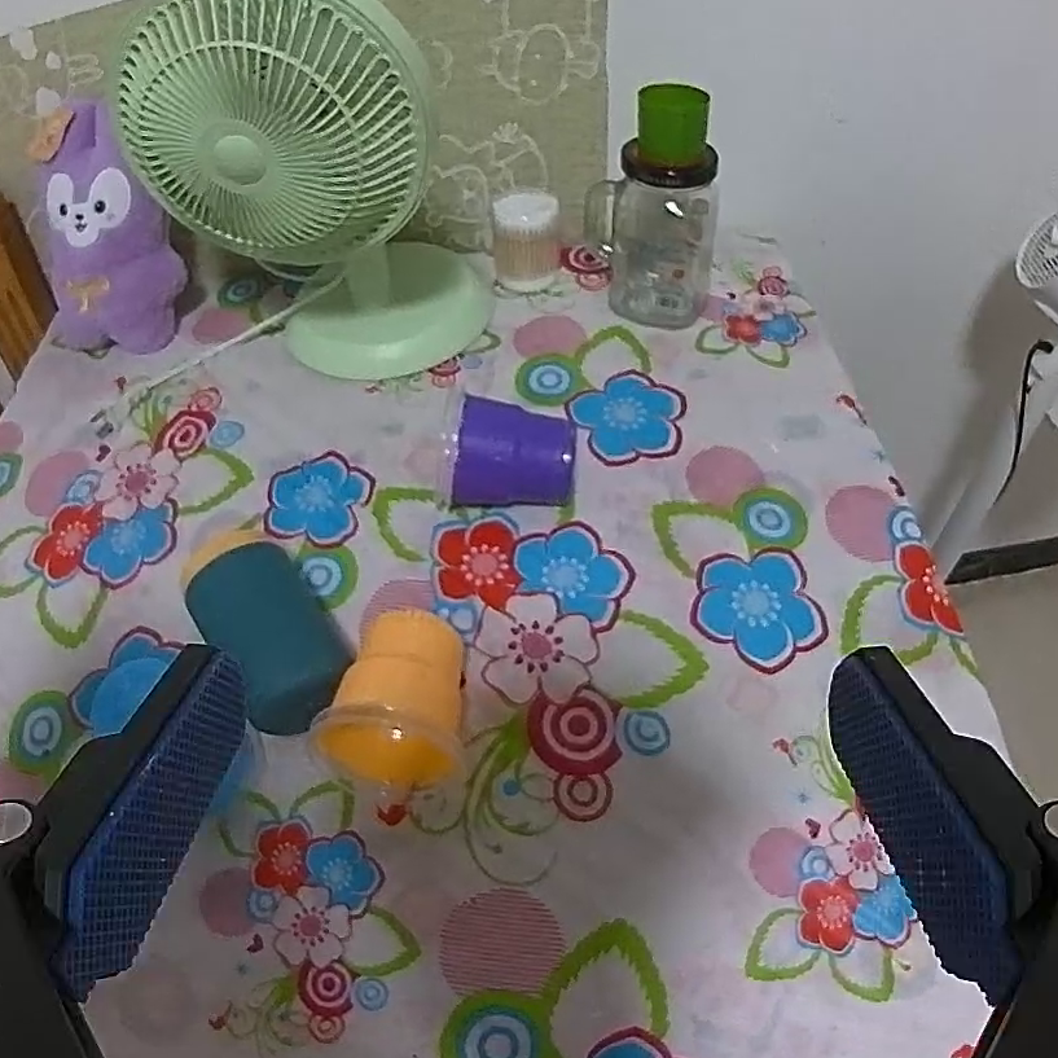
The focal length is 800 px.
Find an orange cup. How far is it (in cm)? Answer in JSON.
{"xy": [394, 724], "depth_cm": 33.0}
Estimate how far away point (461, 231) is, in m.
0.721
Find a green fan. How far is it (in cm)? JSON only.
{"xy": [271, 92], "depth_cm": 39.6}
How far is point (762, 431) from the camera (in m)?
0.550
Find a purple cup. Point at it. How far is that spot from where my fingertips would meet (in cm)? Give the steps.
Where the fingertips would meet: pixel (541, 657), depth ≈ 12.9 cm
Purple cup: pixel (509, 455), depth ≈ 47.3 cm
Ahead = object depth - fingertip depth = 47.3 - 12.9 = 34.4 cm
Right of the fingertips ≈ -1.6 cm
Down from the fingertips ≈ -2.6 cm
Total distance = √(ahead² + right² + down²) = √(34.4² + (-1.6)² + (-2.6)²) = 34.5 cm
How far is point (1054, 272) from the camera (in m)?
0.610
